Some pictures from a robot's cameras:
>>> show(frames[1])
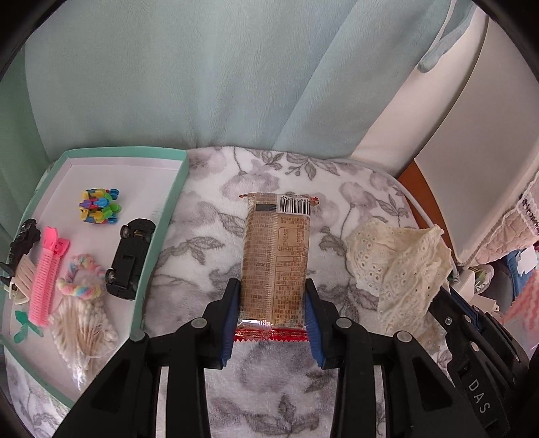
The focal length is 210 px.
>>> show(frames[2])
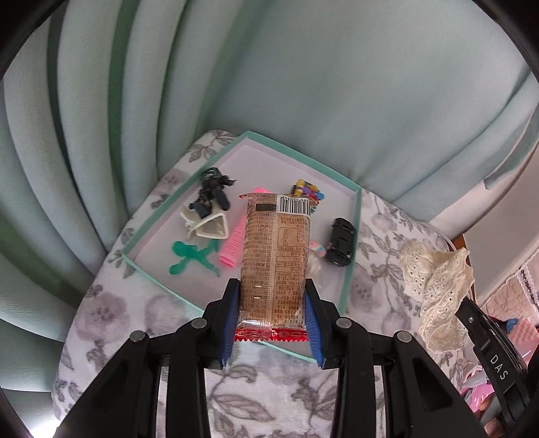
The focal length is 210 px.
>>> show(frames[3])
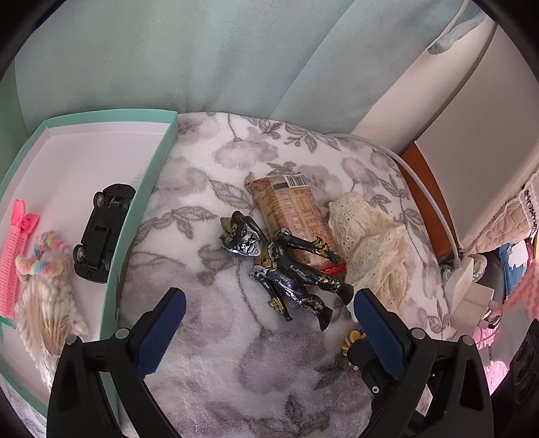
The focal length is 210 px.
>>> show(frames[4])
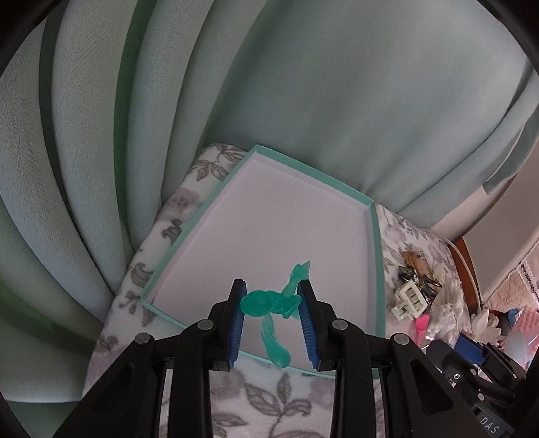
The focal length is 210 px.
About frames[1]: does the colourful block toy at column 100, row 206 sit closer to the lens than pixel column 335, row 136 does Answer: yes
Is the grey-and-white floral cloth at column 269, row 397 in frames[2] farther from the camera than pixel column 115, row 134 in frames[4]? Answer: yes
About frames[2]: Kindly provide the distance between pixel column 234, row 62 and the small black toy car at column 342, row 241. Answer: 312 mm
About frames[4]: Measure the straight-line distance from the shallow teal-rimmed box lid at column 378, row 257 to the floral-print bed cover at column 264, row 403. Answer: 228 mm
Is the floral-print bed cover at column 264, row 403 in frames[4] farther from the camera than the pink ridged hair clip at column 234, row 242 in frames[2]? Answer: no
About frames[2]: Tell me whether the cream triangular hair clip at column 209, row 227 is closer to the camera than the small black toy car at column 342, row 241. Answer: yes
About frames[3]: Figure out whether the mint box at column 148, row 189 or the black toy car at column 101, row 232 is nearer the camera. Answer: the black toy car
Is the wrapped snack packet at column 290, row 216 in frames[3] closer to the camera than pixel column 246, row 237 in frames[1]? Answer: no
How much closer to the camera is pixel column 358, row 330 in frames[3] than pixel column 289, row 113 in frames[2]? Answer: 148 mm
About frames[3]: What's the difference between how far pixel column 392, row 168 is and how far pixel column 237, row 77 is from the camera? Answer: 112 mm
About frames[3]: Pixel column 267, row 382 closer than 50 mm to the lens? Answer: no
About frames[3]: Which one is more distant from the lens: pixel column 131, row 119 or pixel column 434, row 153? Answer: pixel column 434, row 153
